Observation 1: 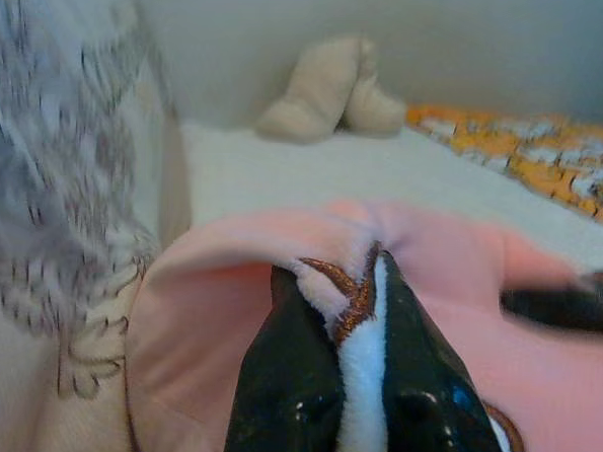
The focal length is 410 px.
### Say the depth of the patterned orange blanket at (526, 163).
110.7 cm

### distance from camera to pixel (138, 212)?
40.0 cm

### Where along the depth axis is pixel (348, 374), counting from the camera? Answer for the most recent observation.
6.1 cm

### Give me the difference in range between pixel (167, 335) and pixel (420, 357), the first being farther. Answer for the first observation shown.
8.8 cm

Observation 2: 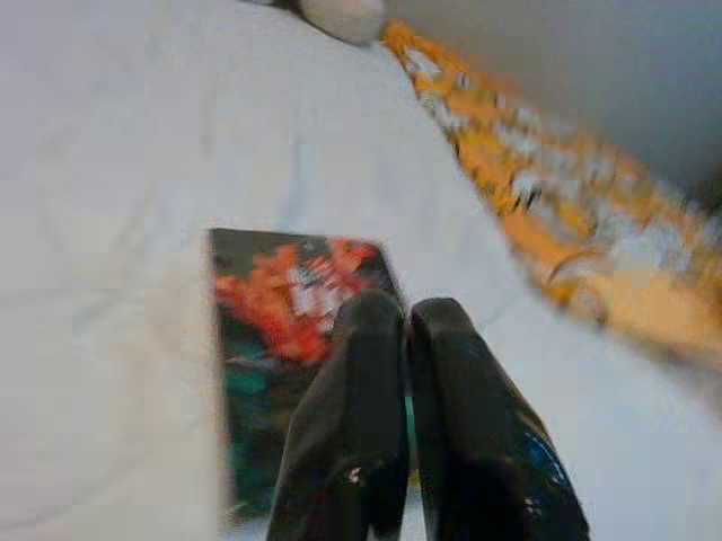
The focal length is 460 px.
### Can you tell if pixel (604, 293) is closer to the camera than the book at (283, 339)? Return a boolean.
false

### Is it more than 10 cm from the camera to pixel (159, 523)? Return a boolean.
true

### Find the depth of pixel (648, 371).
40.5 cm

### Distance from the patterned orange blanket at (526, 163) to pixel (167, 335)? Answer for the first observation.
117.9 cm

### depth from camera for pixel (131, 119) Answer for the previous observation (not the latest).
48.8 cm

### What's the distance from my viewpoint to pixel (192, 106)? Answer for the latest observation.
42.4 cm

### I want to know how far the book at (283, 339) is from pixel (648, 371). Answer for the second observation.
33.4 cm

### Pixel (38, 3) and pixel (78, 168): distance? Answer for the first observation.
11.3 cm

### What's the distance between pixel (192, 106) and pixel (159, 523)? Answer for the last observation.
35.7 cm

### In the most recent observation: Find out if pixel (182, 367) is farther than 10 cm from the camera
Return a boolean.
true

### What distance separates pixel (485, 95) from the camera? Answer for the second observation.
84.6 cm

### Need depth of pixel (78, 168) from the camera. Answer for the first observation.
24.7 cm

